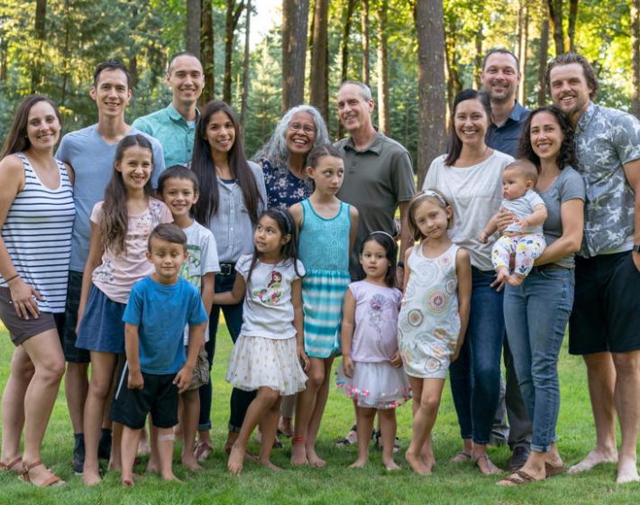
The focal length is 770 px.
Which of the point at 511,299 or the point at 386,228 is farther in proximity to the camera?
the point at 386,228

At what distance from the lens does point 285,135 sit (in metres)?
5.89

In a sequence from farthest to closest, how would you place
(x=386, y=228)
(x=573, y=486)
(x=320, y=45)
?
1. (x=320, y=45)
2. (x=386, y=228)
3. (x=573, y=486)

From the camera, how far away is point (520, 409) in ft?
19.2

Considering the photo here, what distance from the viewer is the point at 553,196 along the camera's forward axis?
4.92 metres

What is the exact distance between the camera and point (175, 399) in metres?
5.05

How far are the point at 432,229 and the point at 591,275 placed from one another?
1.09 meters

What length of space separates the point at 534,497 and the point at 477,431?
0.81m

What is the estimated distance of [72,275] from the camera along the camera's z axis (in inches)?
207

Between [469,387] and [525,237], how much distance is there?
1.35 m

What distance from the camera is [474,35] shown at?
27.0m

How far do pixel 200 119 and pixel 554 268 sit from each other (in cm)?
269

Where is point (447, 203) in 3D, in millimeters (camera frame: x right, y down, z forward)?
(883, -340, 5348)

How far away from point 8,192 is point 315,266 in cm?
210

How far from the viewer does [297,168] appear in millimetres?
5980

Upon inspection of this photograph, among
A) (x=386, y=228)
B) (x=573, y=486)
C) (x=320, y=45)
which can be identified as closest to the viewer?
(x=573, y=486)

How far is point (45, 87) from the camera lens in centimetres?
2305

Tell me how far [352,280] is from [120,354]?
185cm

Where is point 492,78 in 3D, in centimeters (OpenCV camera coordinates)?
(132, -132, 589)

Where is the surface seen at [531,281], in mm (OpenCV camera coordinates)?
(1349, 187, 4930)

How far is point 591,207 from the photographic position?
502 centimetres

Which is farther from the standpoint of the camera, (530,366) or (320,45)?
(320,45)
